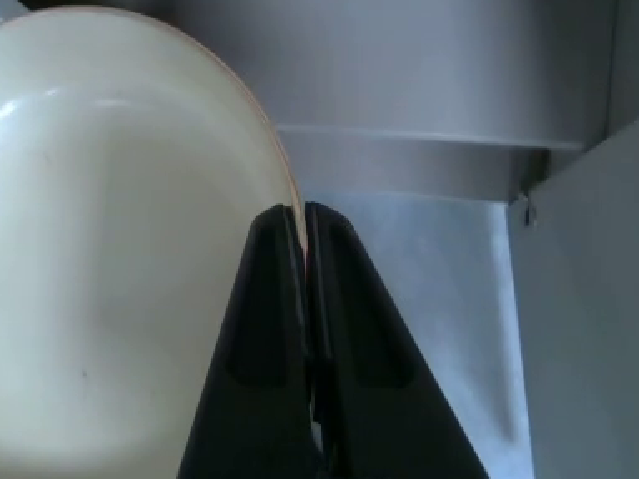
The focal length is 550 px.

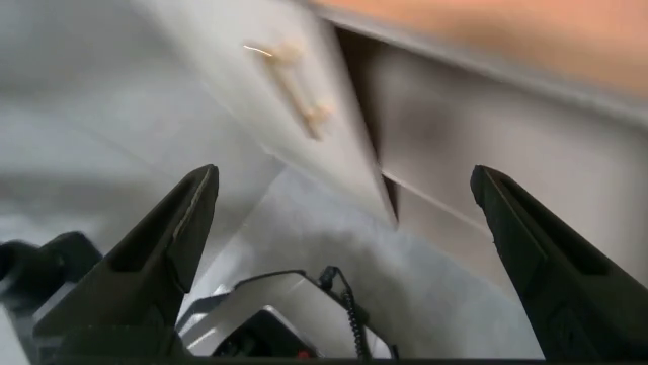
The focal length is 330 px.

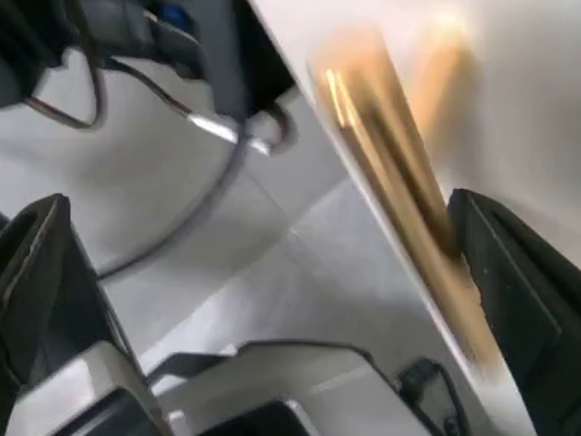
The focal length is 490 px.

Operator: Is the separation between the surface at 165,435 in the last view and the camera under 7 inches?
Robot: no
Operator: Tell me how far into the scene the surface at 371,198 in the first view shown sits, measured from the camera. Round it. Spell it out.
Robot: thirty-six inches
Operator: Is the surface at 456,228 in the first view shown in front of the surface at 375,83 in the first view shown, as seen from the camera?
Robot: no
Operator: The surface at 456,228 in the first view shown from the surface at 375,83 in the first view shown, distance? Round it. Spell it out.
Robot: nineteen inches
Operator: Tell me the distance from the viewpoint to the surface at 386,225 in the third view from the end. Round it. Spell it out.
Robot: thirty-five inches
